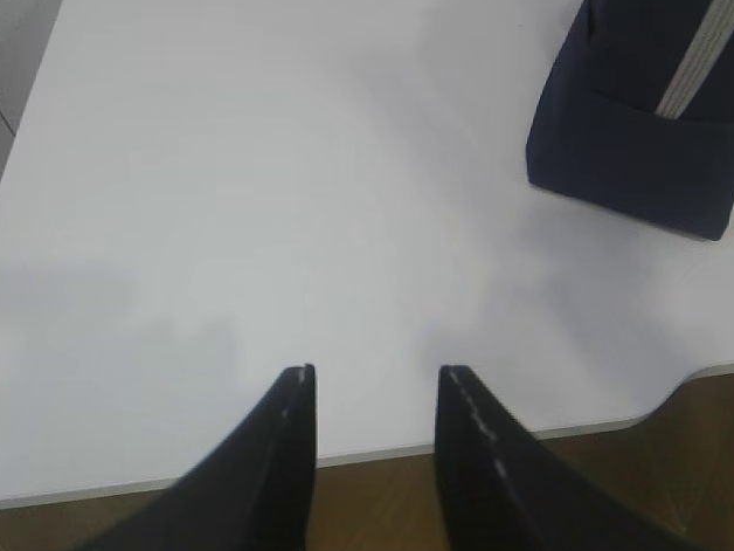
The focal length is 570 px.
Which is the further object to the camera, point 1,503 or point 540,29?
point 540,29

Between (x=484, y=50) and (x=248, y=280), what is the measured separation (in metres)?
0.32

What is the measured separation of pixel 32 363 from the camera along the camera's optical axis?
317 millimetres

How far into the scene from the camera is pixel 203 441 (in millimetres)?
299

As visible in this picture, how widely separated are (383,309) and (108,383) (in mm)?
159

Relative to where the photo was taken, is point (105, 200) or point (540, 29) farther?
point (540, 29)

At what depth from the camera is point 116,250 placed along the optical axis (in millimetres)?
364

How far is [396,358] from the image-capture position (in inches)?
13.15

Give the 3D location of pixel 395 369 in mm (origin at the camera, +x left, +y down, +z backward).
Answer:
(-16, 53, -330)

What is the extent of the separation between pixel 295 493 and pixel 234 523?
29mm

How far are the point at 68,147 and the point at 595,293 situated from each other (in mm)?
378

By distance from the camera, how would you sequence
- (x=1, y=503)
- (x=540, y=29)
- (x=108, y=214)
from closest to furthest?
(x=1, y=503) → (x=108, y=214) → (x=540, y=29)

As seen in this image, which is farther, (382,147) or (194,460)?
(382,147)

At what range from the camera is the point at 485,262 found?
0.38 m

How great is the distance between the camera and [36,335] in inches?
12.87

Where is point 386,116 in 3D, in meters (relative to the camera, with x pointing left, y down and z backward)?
(-0.016, -0.128, -0.460)

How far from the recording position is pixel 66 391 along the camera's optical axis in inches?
12.17

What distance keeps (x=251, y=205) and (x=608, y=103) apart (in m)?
0.23

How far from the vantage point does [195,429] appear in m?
0.30

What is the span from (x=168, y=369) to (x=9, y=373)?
82mm

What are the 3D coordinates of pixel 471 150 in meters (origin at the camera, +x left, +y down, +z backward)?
(-0.081, -0.097, -0.442)

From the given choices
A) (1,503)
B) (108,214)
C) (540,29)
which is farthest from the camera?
(540,29)

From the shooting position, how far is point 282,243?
14.84 inches
